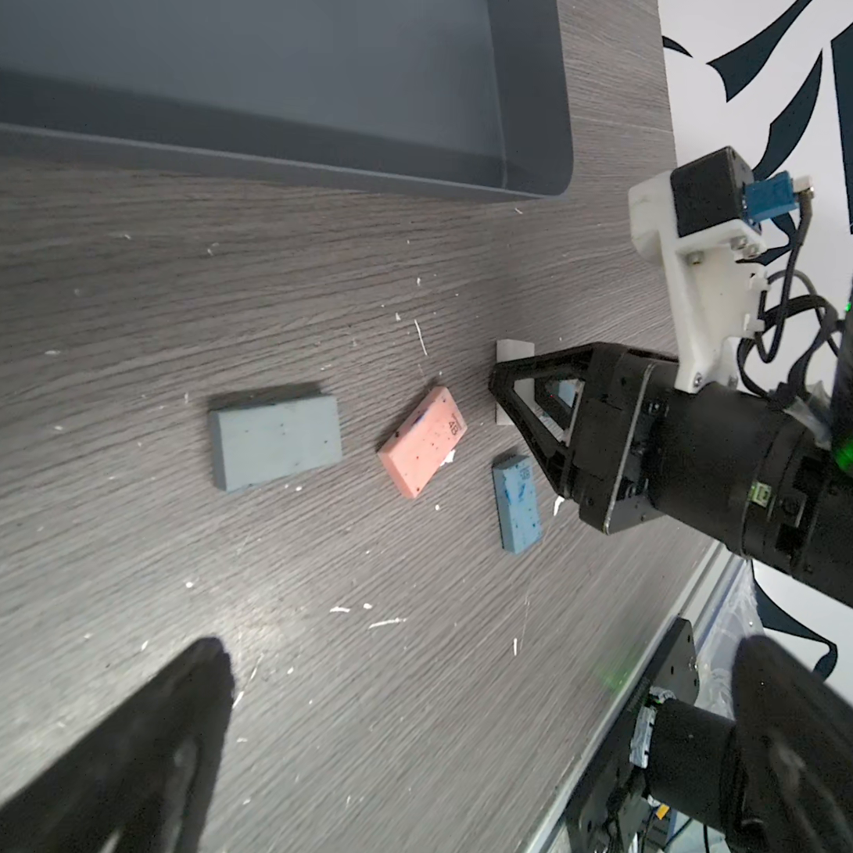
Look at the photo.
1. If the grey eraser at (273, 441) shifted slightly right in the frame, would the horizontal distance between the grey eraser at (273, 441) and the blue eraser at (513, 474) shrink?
yes
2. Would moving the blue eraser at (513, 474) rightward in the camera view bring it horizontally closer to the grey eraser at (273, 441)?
no
